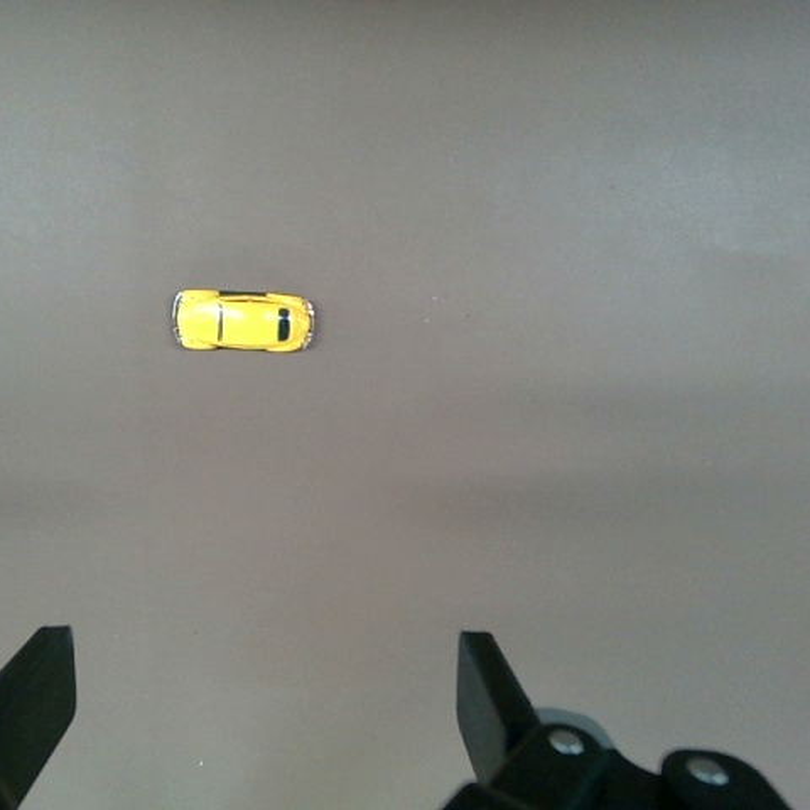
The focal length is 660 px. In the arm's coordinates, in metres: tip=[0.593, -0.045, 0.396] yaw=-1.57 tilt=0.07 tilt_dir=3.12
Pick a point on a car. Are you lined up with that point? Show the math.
Car: pixel (211, 319)
Going straight down, the gripper lands at: (298, 389)
Gap right in the picture ≈ -0.066 m
Gap up in the picture ≈ 0.061 m
Picture right, in the arm's axes = (cos(yaw), sin(yaw)) = (cos(-1.57), sin(-1.57)) = (0.001, -1.000)
Picture up, in the arm's axes = (-sin(yaw), cos(yaw)) = (1.000, 0.001)
Move = gap right × picture right + gap up × picture up = -0.066 × (0.001, -1.000) + 0.061 × (1.000, 0.001) = (0.061, 0.066) m
New position = tip + move = (0.593, -0.045) + (0.061, 0.066) = (0.654, 0.021) m
Distance to move = √(0.061² + 0.066²) = 0.090 m
Lined up (within 0.02 m)? 0.090 ≥ 0.02, so no
